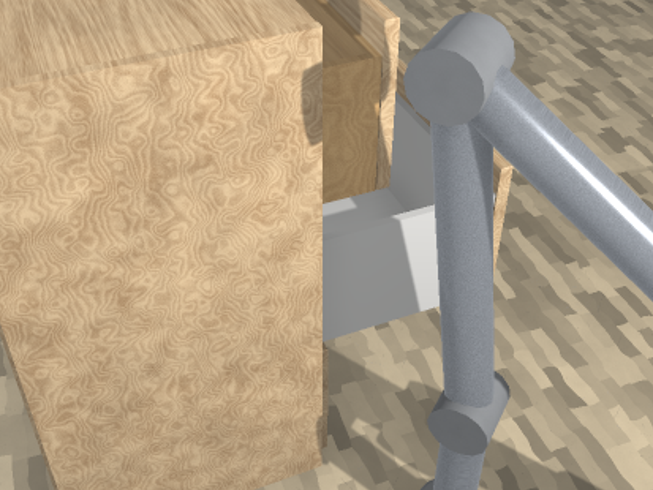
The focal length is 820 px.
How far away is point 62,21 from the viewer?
0.55 meters

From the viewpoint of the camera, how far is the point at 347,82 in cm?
59.7

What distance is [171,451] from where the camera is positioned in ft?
2.47

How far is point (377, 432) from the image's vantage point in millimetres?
899

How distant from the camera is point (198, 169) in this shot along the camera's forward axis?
0.57 meters

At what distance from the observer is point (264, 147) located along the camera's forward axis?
585 mm

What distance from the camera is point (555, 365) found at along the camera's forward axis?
973mm

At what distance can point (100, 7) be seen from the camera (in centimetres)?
56.8

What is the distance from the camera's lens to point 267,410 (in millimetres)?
773
